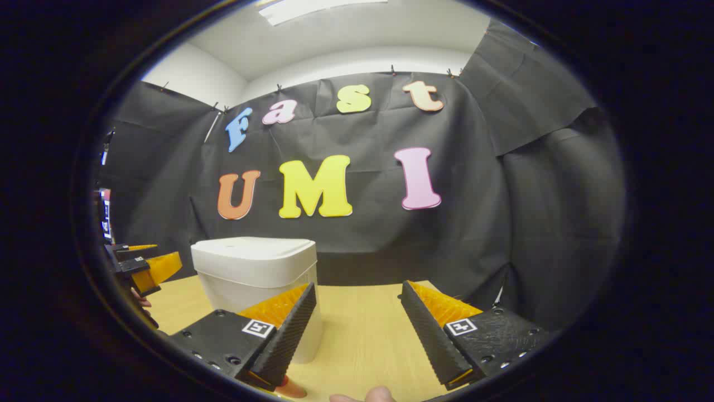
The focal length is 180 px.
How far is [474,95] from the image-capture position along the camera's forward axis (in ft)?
2.01

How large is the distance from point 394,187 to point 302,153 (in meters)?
0.46

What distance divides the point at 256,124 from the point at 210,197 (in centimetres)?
57.6

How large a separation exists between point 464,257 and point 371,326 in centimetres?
50.2

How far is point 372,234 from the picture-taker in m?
0.70

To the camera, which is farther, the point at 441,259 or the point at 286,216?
the point at 286,216

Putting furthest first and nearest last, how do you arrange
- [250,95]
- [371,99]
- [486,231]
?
[250,95]
[371,99]
[486,231]

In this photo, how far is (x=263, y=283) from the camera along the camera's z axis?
176 millimetres

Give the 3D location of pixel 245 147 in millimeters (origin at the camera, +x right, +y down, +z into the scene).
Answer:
(-675, -401, 833)

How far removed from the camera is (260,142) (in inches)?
32.55

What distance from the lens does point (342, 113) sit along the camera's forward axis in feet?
2.62

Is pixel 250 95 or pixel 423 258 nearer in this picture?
pixel 423 258

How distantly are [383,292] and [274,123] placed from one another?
1109 millimetres

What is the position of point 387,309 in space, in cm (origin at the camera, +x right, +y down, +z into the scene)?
(8.7, 37.1, 48.4)

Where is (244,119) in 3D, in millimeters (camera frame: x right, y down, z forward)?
(-775, -670, 869)

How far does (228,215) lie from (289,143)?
0.55 m

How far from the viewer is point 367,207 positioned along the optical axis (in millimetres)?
717

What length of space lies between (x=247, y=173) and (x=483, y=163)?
1.17m

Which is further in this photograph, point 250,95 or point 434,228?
point 250,95

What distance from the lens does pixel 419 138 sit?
0.71m

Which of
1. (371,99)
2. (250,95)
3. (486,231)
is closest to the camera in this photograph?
(486,231)

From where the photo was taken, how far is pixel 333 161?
0.76 metres

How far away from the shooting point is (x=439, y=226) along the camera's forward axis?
67.0cm
